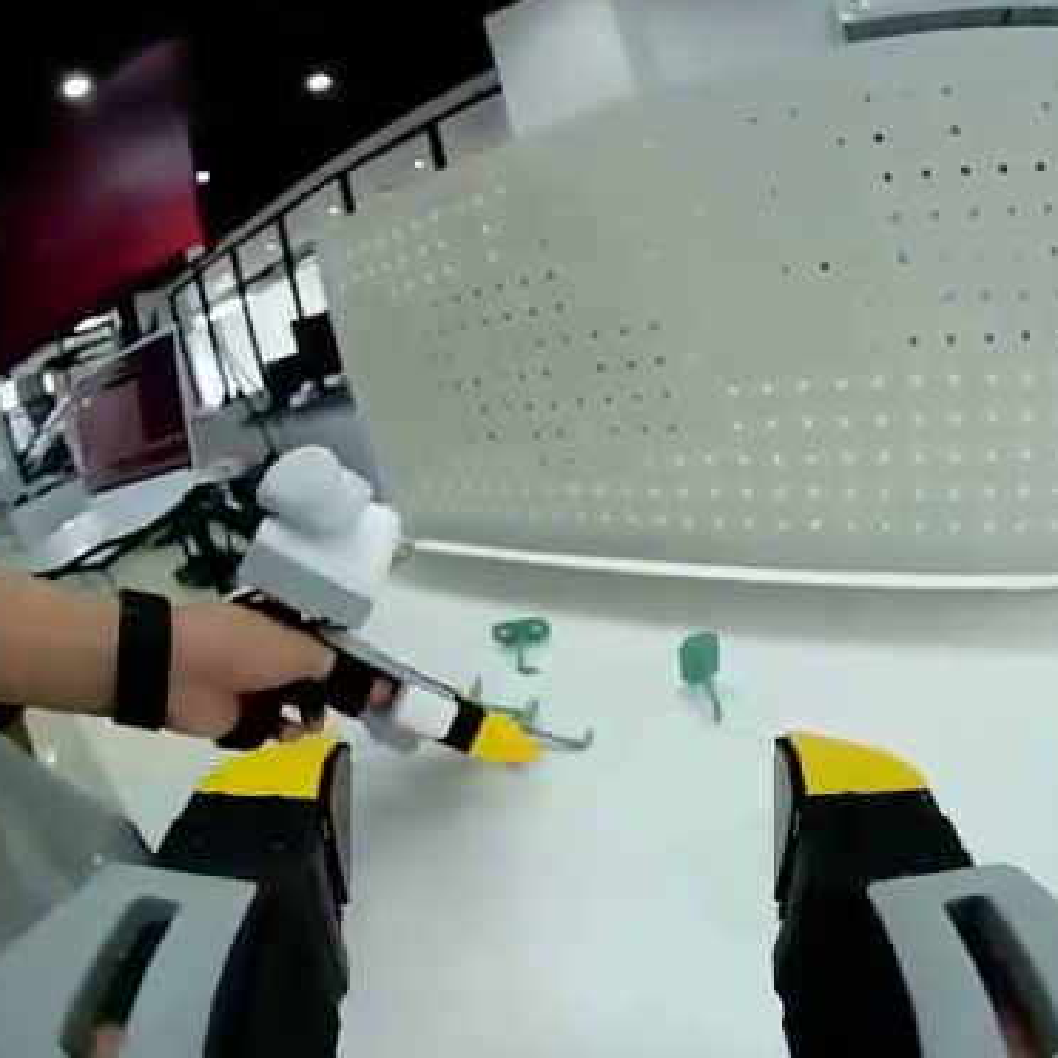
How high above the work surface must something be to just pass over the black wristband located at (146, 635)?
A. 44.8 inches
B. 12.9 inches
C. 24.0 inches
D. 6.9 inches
D. 6.9 inches
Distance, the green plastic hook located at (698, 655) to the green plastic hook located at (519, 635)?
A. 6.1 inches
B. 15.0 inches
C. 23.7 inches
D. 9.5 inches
A. 6.1 inches
